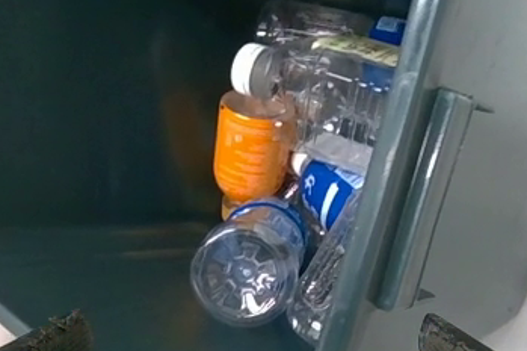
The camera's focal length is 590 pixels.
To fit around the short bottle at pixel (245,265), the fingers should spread 6.3 cm.
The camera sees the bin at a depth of 41.5 cm.
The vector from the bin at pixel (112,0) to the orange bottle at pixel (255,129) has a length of 13.9 cm.
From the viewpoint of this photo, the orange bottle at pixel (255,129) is 47.1 cm away.
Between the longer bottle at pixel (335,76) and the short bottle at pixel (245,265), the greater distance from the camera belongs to the longer bottle.
